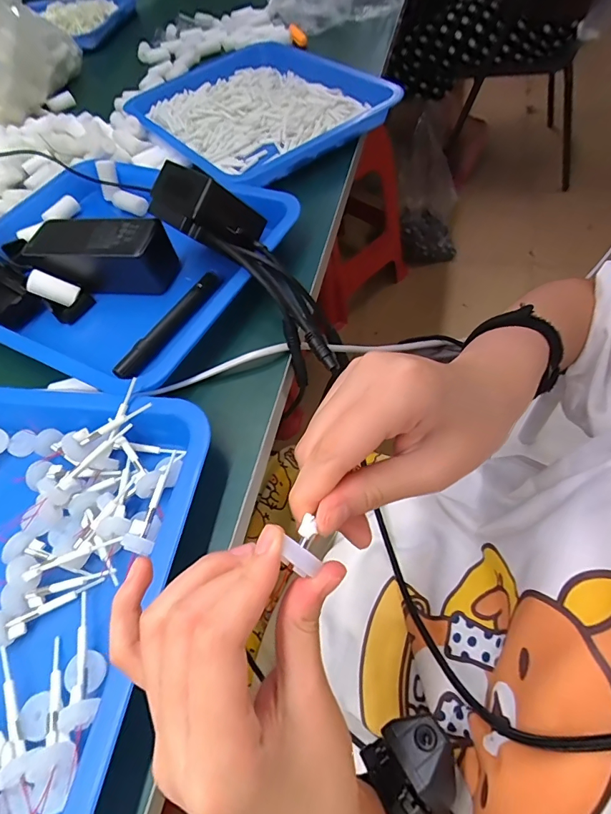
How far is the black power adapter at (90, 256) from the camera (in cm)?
40.5
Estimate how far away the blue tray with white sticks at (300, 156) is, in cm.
55.0
